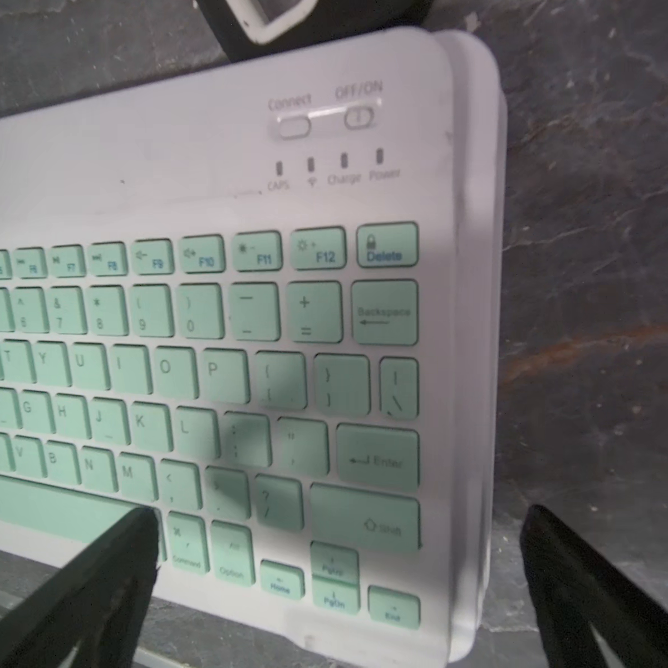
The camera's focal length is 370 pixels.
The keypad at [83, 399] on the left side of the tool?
yes
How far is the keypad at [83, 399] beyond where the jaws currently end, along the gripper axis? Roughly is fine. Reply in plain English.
Moving straight along its axis, the tool tip reaches the level of the keypad at [83, 399] after 4 centimeters.
